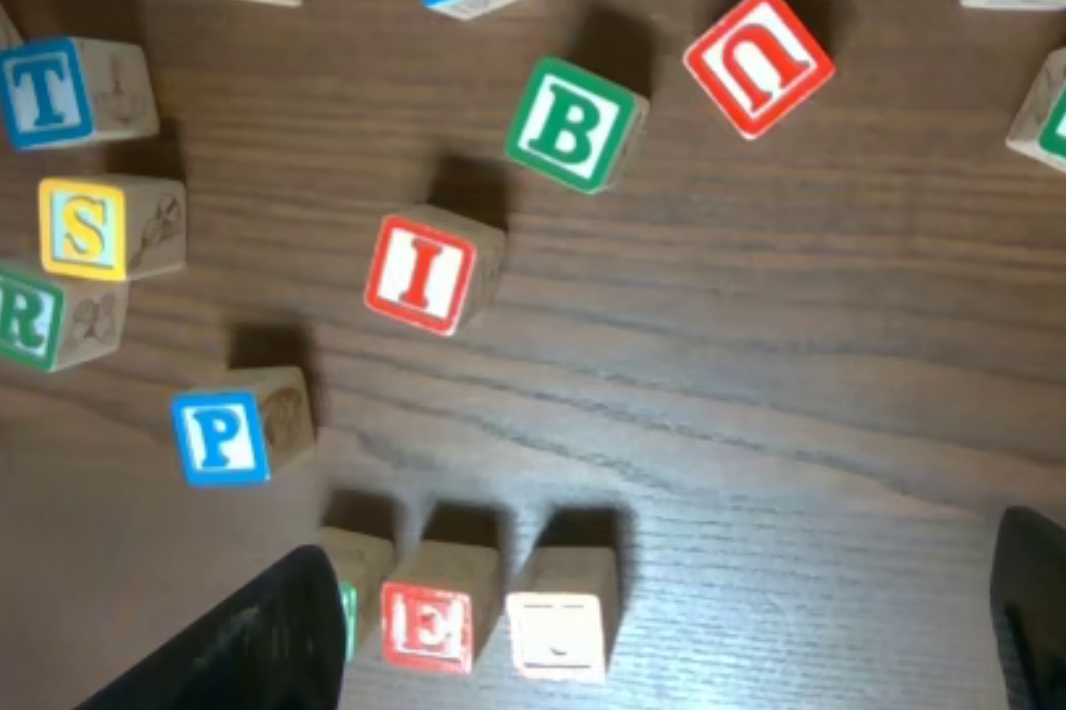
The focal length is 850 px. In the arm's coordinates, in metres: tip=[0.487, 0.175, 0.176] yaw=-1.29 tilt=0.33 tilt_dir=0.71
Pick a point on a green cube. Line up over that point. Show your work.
Green cube: pixel (582, 116)
Going straight down, the gripper lands at: (725, 326)
Gap right in the image ≈ -0.039 m
Gap up in the image ≈ 0.064 m
Image right, in the arm's axes = (cos(yaw), sin(yaw)) = (cos(-1.29), sin(-1.29)) = (0.277, -0.961)
Image up, in the arm's axes = (-sin(yaw), cos(yaw)) = (0.961, 0.277)
Move = gap right × image right + gap up × image up = -0.039 × (0.277, -0.961) + 0.064 × (0.961, 0.277) = (0.051, 0.055) m
New position = tip + move = (0.487, 0.175) + (0.051, 0.055) = (0.538, 0.230) m
Distance to move = √(0.051² + 0.055²) = 0.075 m
Lined up already (within 0.02 m)? 0.075 ≥ 0.02, so no
